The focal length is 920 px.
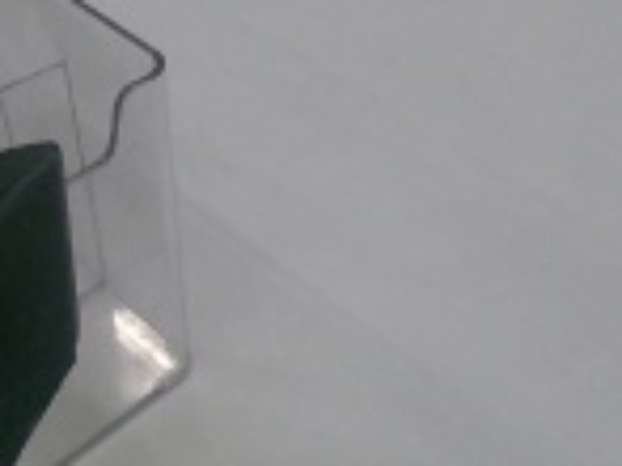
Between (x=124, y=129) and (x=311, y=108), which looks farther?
(x=311, y=108)

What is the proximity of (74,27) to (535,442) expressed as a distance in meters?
0.156

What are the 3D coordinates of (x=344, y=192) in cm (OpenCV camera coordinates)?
(1.2, -1.4, 31.1)

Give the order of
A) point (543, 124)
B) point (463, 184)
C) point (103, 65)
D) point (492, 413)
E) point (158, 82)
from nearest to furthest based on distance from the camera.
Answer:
point (158, 82) → point (103, 65) → point (492, 413) → point (463, 184) → point (543, 124)

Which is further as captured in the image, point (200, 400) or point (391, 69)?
point (391, 69)

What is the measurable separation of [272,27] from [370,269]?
139mm

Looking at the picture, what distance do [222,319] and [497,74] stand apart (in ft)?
0.529

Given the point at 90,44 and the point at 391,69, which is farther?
the point at 391,69

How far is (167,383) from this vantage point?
25.6cm

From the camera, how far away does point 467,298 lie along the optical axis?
0.917 feet

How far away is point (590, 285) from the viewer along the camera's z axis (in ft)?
0.932

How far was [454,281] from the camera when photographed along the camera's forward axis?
28.4 cm

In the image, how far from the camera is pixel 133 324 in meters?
0.236

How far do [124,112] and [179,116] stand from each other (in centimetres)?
15.6

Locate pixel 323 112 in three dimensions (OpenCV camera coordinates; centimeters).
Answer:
(0.5, -4.5, 34.2)

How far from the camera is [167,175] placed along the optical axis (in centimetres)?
20.6

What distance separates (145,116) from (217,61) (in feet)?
0.591

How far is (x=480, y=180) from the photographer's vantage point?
0.317 metres

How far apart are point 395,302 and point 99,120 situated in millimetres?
108

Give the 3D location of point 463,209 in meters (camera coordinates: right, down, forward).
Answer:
(0.051, -0.008, 0.307)

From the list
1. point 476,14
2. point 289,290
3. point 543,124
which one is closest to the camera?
point 289,290

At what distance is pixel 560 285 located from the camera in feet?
0.931

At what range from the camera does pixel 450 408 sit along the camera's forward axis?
0.252 m
